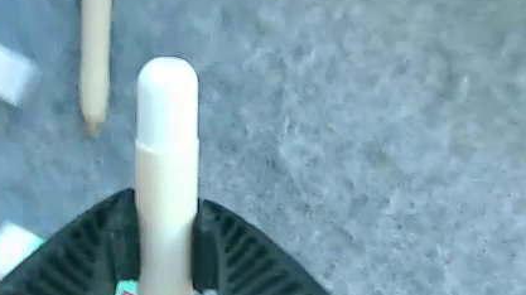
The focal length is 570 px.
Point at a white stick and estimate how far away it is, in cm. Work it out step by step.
Pixel: (168, 82)
Endpoints: (140, 231), (191, 231)
Span in pixels = 191 - 140 = 51 px
Actual span ≈ 1.0 cm
Depth = focal length * actual span / span in pixels = 570 * 1.0 / 51 = 11.2 cm
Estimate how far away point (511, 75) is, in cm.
23.1
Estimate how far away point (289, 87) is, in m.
0.23
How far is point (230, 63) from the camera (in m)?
0.23
